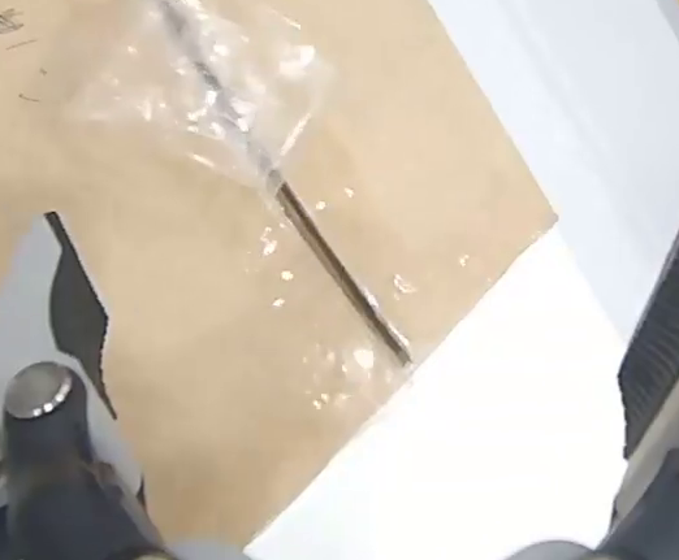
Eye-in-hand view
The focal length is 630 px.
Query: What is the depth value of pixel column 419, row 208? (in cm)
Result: around 26.7 cm
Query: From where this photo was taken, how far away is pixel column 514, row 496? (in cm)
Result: around 47.3 cm
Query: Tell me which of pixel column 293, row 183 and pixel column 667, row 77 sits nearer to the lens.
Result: pixel column 293, row 183
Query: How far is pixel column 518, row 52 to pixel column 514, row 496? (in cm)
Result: around 119.4 cm
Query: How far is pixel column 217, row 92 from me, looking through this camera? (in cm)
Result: around 23.0 cm
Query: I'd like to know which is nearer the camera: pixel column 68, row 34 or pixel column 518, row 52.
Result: pixel column 68, row 34
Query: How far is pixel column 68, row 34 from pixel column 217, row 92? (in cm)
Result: around 5.3 cm
